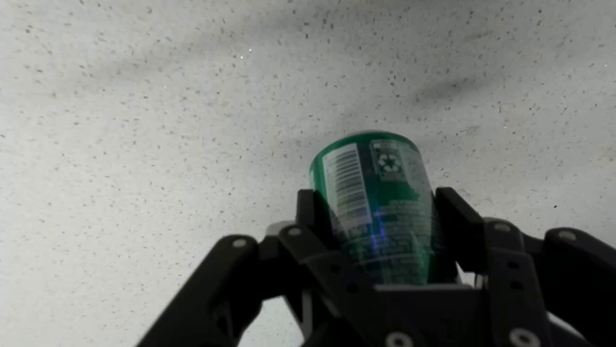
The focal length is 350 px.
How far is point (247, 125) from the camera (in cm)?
25.3
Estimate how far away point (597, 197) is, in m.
0.321
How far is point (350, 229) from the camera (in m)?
0.135
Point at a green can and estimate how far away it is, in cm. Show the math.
Location: (380, 207)
Endpoints: (332, 227), (432, 197)
Size in pixels = sqrt((432 - 332)**2 + (227 - 197)**2) = 104 px
Real size ~ 4.3 cm
Depth = focal length * real size / size in pixels = 350 * 4.3 / 104 = 14.5 cm
